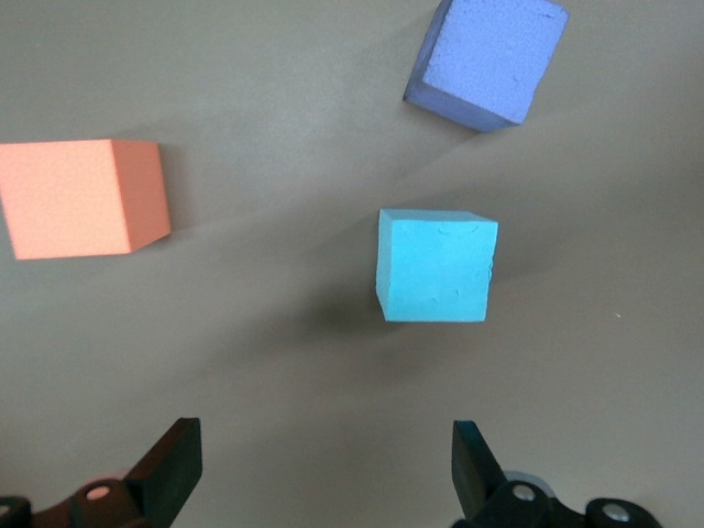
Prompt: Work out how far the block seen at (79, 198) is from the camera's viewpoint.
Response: Somewhere near 217 millimeters.

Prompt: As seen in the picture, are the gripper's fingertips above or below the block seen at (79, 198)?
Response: The gripper's fingertips appear below the block seen at (79, 198) in the picture.

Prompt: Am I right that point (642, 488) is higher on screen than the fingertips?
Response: No.

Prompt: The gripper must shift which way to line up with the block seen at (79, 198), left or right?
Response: Going by the photo, left.

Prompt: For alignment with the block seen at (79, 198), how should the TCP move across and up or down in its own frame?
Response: The gripper should go 131 millimeters left and 93 millimeters up.

